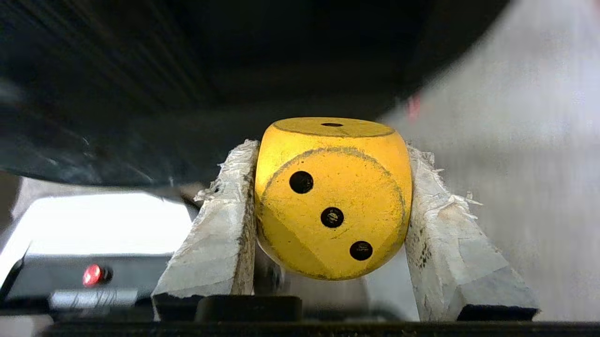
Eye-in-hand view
the depth at the spot at pixel <498, 180>? Give it in m. Leave out the unit. Answer: 0.679
I'd like the distance from the camera to the spot at pixel <531, 265>. Give it in m. Leave out the unit. Answer: 0.623
Compare the depth of the spot at pixel <491, 215> and the spot at pixel <584, 29>. Which is farther? Answer: spot at pixel <584, 29>
Guess how far the spot at pixel <521, 159> is from the lens. Give it in m. Leave out the unit. Answer: 0.691
the depth at the spot at pixel <583, 75>? Give it in m. Leave out the unit. Answer: 0.757
